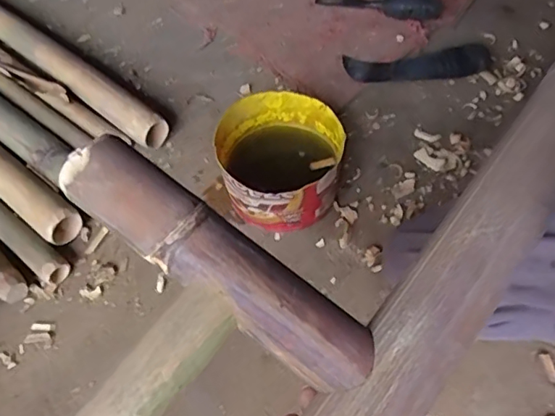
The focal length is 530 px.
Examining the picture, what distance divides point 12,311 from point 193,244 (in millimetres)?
408

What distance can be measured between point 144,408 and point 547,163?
32.0cm

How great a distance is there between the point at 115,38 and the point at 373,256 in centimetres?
54.6

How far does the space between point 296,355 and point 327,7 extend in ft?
2.116

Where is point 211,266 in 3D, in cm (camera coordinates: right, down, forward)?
(-4.2, 3.7, 34.2)

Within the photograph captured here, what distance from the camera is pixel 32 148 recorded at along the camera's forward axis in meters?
0.695

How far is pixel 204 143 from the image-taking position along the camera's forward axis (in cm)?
74.0

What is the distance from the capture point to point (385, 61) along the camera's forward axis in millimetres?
773

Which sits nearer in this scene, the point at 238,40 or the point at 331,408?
the point at 331,408

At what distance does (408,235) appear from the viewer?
56.0 cm

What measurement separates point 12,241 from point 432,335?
0.528 meters

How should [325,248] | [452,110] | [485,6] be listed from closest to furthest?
[325,248], [452,110], [485,6]

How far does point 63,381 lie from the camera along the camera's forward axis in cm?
59.0

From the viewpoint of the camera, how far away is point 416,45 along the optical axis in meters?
0.780

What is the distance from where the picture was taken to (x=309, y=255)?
0.649 meters

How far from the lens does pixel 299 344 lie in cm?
34.1

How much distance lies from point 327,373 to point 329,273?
0.978 feet

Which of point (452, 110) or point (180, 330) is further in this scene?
point (452, 110)

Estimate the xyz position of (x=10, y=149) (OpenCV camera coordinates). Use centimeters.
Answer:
(-35.8, -7.8, 71.5)

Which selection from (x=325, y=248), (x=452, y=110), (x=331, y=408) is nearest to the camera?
(x=331, y=408)

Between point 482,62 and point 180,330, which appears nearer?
point 180,330

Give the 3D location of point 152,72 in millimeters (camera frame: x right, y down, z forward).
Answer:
(-190, -207, 810)

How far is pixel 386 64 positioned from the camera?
764 millimetres
